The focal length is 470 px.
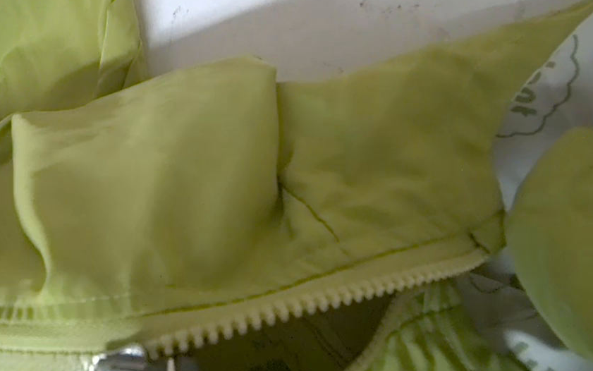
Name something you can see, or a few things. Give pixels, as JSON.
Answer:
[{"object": "teeth", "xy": [320, 301]}]

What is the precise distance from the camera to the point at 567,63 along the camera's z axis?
195mm

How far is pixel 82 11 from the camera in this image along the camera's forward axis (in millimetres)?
312

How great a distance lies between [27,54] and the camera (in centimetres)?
33.7

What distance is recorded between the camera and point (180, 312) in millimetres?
111

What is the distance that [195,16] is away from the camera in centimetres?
29.4

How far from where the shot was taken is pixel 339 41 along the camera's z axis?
0.841 ft
